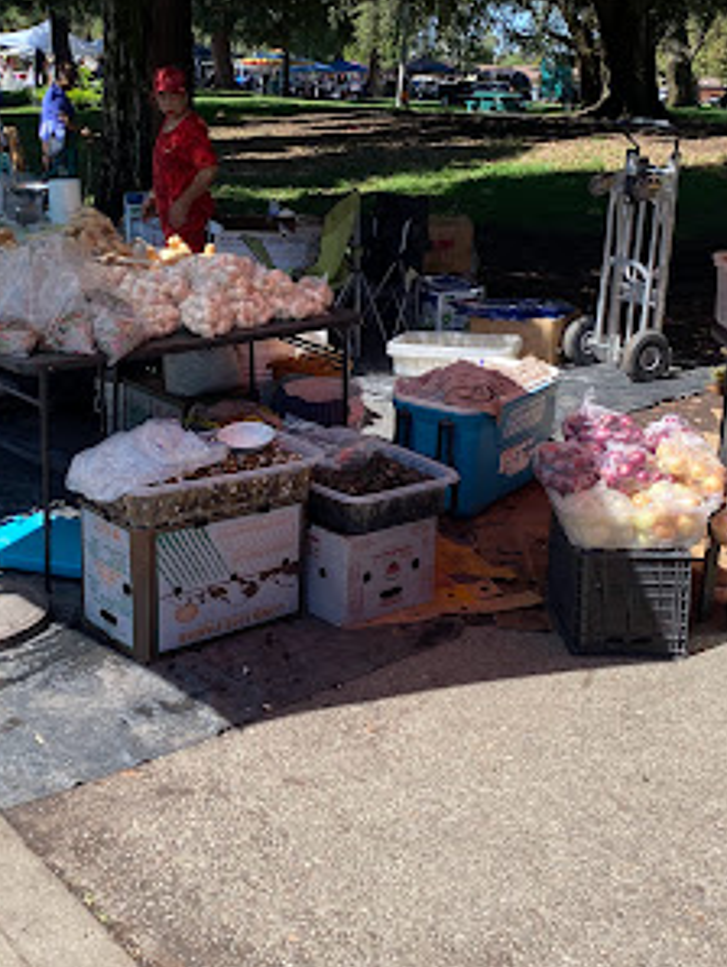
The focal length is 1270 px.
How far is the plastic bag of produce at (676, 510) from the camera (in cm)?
474.2
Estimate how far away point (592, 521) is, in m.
4.758
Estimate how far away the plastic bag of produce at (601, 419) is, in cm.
530.5
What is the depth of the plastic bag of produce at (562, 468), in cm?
499.2
